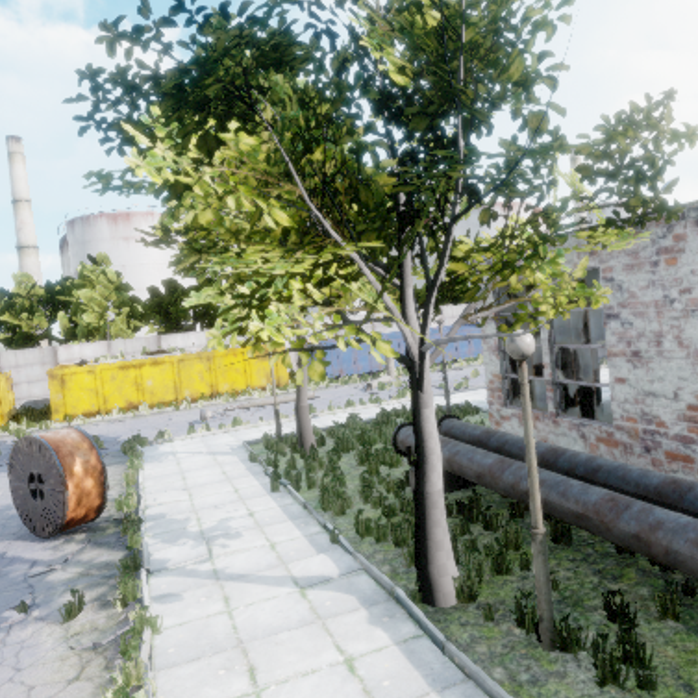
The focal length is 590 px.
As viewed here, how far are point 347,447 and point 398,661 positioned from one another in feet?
33.1

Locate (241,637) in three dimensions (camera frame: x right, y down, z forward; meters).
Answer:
(-1.30, 3.56, 7.55)

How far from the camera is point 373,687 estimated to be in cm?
620

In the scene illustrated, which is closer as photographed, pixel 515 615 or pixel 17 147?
pixel 515 615

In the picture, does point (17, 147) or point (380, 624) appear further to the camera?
point (17, 147)

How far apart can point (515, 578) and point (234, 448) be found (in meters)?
12.4

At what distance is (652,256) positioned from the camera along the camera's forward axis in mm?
9797

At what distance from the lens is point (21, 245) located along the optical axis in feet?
206

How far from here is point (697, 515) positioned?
691 centimetres

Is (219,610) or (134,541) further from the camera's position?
(134,541)

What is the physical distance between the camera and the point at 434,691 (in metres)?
6.00

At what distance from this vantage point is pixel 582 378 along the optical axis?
16.0 meters

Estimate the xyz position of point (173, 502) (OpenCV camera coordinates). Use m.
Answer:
(-3.93, 3.46, 13.85)

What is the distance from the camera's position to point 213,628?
788 centimetres

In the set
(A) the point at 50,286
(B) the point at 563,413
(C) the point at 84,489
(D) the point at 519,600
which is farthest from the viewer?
(A) the point at 50,286

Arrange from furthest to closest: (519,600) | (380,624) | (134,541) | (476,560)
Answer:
(134,541) → (476,560) → (380,624) → (519,600)

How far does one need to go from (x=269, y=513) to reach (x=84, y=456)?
3.86 meters

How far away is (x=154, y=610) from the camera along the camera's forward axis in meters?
8.62

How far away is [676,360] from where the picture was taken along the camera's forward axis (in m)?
9.61

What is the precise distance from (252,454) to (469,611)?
10232mm

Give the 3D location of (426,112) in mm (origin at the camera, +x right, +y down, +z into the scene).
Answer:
(784, -2348, 5746)

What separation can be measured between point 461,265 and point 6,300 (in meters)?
38.4

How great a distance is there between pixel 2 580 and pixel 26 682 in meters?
3.84
